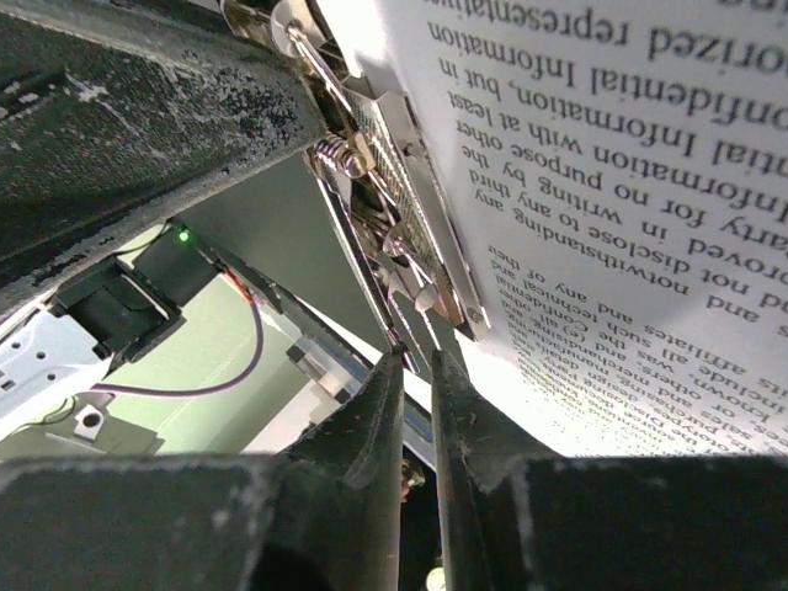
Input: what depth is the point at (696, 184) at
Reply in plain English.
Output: Close to 4.8 centimeters.
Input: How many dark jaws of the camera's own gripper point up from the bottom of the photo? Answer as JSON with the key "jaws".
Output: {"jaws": 2}
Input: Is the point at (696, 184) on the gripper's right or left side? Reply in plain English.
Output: I'd say right.
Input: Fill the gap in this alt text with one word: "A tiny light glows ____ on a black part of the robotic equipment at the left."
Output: Green
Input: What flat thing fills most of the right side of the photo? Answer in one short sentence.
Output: It is a white sheet of paper covered in printed text.
